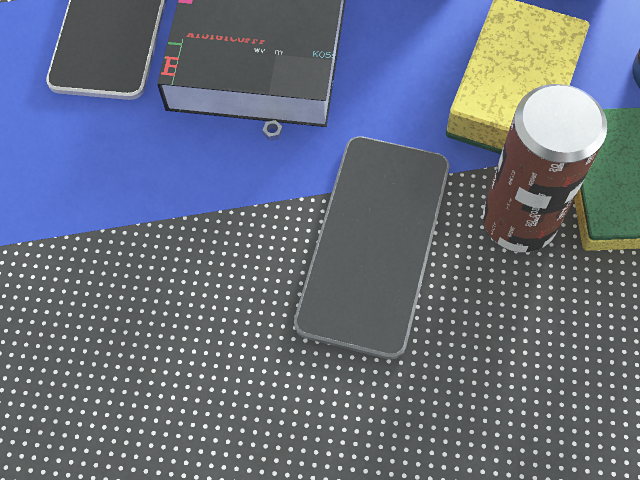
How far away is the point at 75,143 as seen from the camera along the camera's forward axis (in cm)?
66.7

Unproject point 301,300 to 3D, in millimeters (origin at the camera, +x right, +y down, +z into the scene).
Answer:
(-12, 41, 603)

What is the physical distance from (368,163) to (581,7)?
0.740 ft

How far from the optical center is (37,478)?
565mm

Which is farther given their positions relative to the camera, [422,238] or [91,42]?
[91,42]

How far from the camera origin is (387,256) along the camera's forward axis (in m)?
0.615

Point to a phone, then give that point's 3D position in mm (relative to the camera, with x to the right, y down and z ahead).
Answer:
(373,248), at (37, 6, 617)

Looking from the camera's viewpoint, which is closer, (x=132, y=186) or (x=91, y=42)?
(x=132, y=186)

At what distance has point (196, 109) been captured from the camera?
674 mm

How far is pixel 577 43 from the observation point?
65.3cm

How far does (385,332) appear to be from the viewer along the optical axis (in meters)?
0.592

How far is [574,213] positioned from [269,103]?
233mm

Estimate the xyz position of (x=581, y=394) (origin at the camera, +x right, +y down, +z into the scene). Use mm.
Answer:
(170, 100, 580)

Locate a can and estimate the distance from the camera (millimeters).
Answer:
[542,165], 513 millimeters

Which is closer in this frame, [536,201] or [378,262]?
[536,201]

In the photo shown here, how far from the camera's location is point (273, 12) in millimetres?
669

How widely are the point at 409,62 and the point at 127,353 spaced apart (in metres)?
0.306

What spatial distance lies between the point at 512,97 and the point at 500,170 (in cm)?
9.6

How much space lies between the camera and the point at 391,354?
58.6cm
